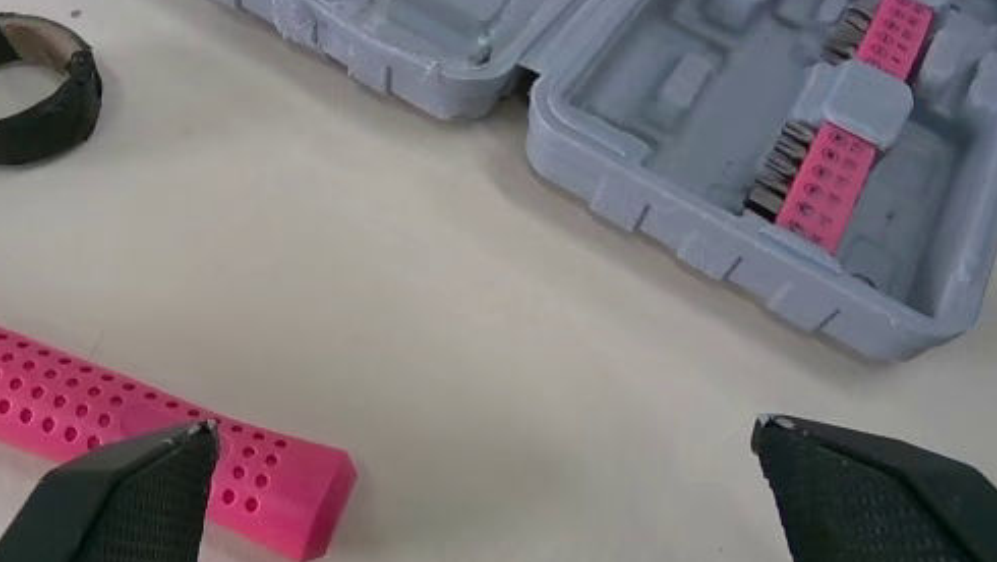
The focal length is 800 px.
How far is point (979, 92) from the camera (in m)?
0.238
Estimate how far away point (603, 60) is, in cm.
22.7
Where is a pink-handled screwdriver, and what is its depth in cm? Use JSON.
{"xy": [33, 398], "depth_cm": 15.7}
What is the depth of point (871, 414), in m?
0.190
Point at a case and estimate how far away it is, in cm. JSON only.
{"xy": [666, 21], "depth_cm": 24.3}
